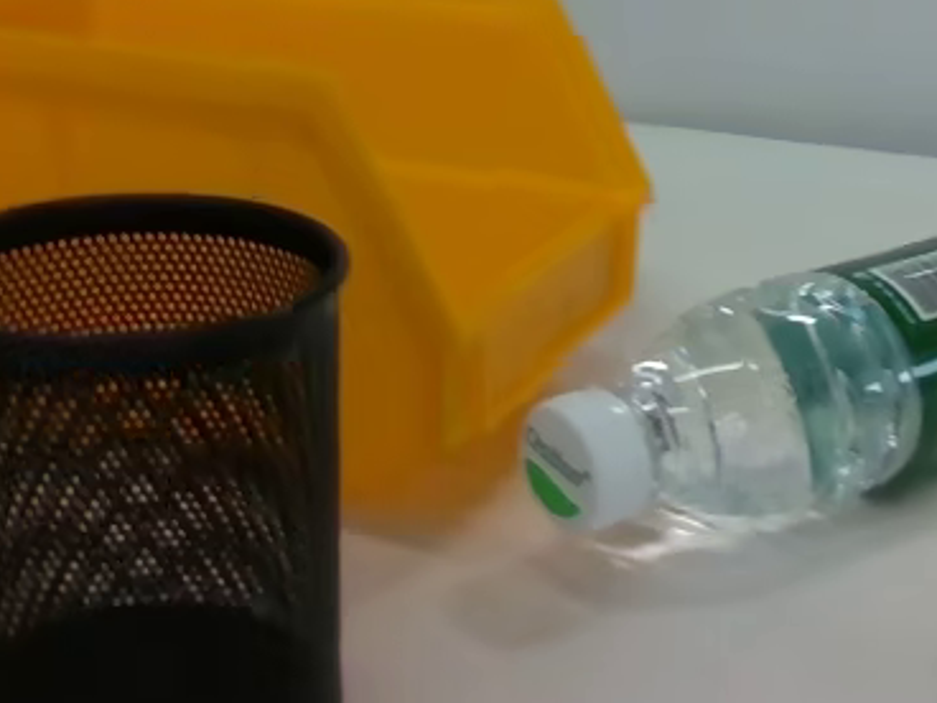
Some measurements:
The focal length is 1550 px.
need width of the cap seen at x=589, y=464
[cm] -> 3.1 cm
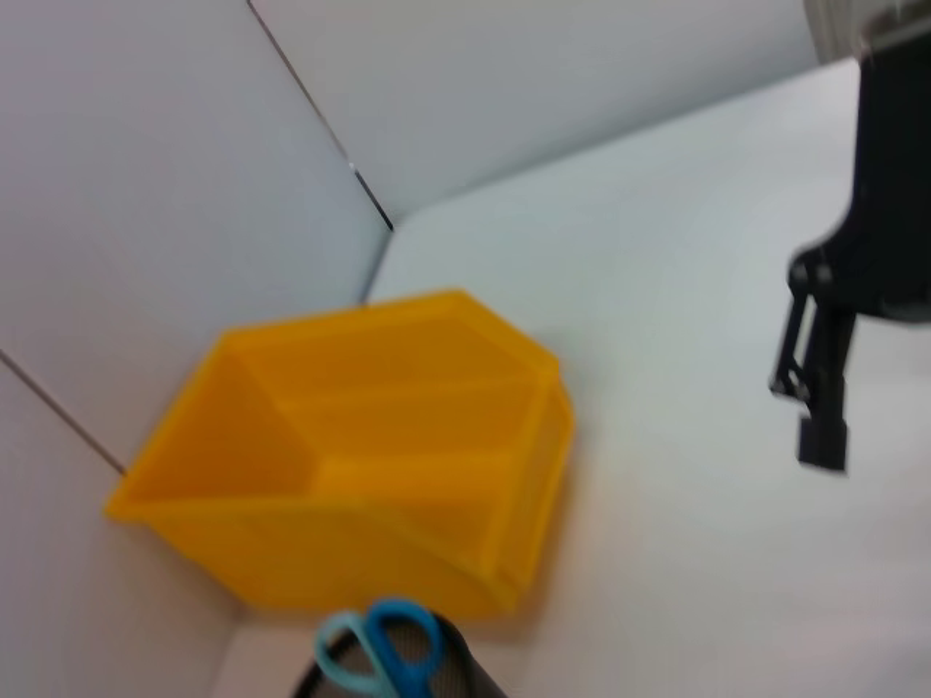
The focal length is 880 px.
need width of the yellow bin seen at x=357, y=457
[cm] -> 16.9 cm
